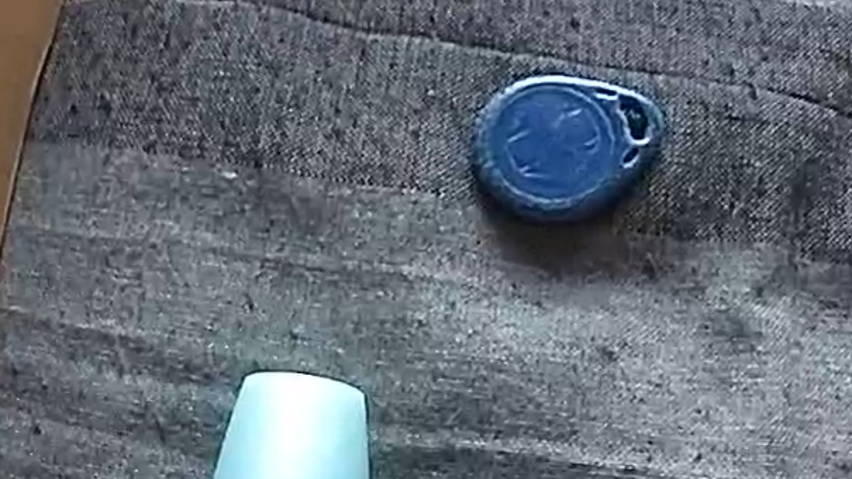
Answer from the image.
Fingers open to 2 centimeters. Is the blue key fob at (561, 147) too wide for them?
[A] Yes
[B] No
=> [A] Yes
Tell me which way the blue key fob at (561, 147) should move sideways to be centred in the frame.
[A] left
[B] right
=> [A] left
